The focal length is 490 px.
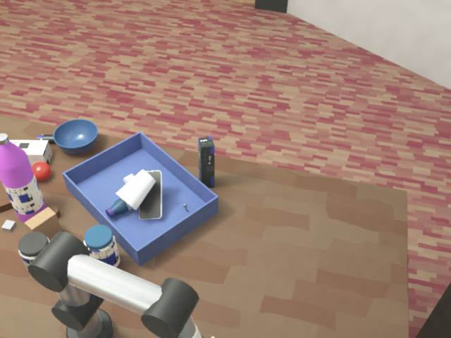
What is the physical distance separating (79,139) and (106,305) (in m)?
0.682

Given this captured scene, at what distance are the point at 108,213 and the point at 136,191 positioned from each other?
125 millimetres

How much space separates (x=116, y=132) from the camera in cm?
308.6

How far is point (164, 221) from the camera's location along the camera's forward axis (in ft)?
4.962

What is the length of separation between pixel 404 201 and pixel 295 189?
0.349m

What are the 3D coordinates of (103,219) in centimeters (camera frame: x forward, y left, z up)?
(144.8, 35.9, -14.8)

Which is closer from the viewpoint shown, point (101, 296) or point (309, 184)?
point (101, 296)

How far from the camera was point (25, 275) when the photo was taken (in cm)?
137.3

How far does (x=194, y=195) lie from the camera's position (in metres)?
1.589

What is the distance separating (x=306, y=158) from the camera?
2.950 metres

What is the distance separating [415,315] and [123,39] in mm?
2852

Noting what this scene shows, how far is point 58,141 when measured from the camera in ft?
5.621

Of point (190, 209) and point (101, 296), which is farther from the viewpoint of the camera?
point (190, 209)

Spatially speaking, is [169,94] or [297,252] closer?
[297,252]

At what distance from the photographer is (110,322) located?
4.085ft

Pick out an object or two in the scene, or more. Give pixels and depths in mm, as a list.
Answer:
- bowl (76, 136): 1767 mm
- jar (102, 244): 1292 mm

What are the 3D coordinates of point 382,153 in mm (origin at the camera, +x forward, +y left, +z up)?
(2992, -955, 96)

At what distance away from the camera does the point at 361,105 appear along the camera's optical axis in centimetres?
331.3
